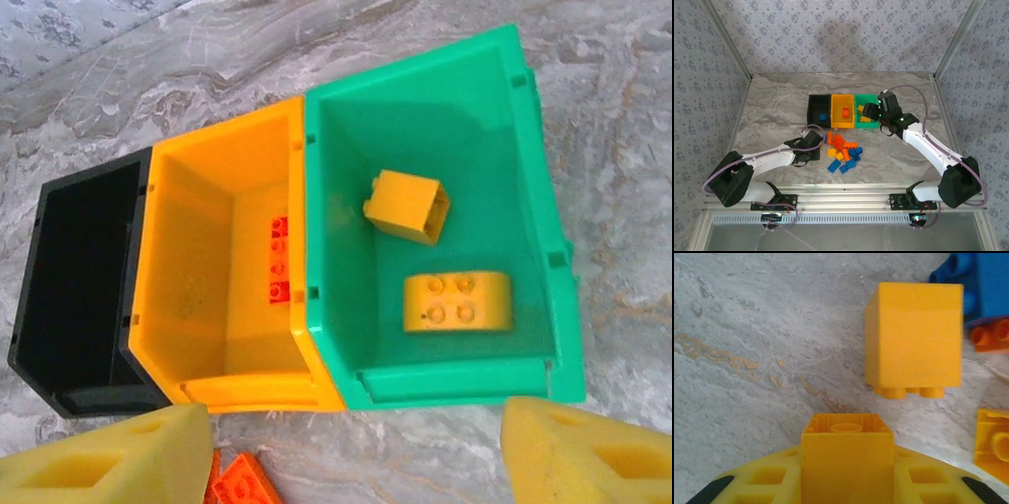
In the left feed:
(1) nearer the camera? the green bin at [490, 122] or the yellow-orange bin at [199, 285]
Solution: the green bin
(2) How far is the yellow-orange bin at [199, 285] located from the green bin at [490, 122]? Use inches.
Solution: about 8.7 inches
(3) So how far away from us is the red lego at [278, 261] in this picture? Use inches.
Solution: about 12.3 inches
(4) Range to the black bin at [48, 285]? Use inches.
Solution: about 13.8 inches
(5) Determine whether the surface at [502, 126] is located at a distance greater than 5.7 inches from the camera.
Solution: yes
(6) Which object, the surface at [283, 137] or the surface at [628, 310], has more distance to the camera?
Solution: the surface at [283, 137]
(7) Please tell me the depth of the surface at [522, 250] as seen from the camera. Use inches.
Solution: about 10.3 inches
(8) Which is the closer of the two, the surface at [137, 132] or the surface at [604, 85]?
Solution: the surface at [604, 85]
